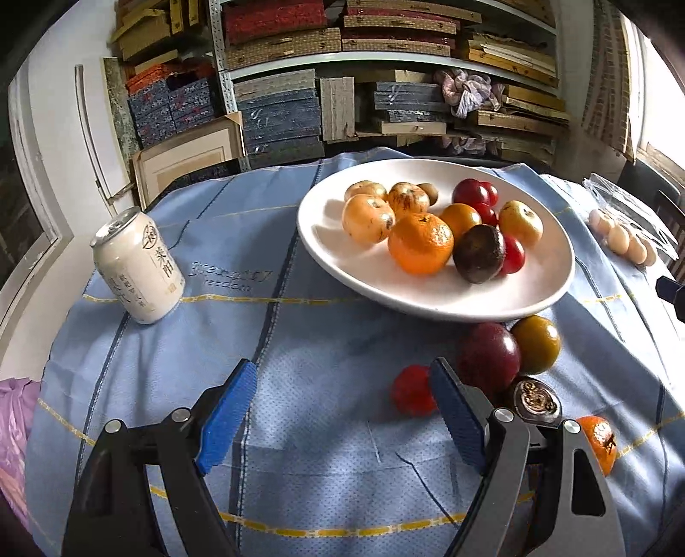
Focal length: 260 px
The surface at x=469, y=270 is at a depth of 17.1 centimeters.
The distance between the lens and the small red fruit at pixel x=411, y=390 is 12.1 centimeters.
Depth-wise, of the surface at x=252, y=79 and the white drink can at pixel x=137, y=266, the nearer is the white drink can at pixel x=137, y=266.
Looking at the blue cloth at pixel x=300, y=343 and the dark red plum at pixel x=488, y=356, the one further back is the blue cloth.
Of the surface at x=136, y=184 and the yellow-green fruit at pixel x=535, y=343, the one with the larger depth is the surface at x=136, y=184.
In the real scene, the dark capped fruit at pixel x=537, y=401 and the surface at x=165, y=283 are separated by 27.1 centimeters, point to point.
